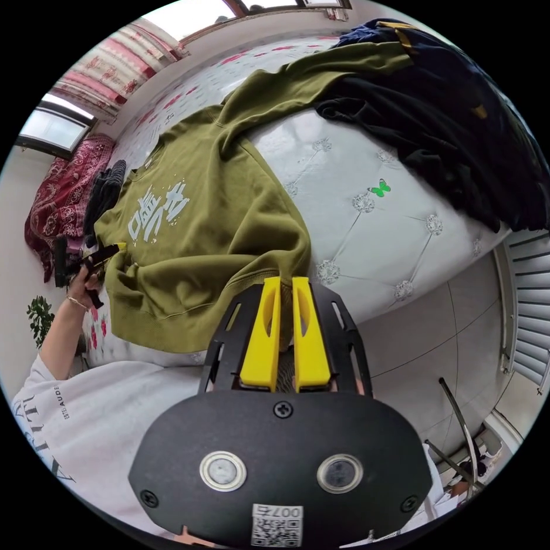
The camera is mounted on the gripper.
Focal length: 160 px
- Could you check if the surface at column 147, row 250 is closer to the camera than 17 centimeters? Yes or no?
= no
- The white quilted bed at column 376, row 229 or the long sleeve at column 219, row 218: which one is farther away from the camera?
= long sleeve
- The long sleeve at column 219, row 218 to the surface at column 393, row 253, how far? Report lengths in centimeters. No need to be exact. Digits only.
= 31
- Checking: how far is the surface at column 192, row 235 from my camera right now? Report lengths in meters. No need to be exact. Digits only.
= 0.31
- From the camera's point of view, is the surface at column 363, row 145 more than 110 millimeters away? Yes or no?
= yes
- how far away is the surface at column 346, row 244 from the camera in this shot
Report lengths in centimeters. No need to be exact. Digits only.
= 24
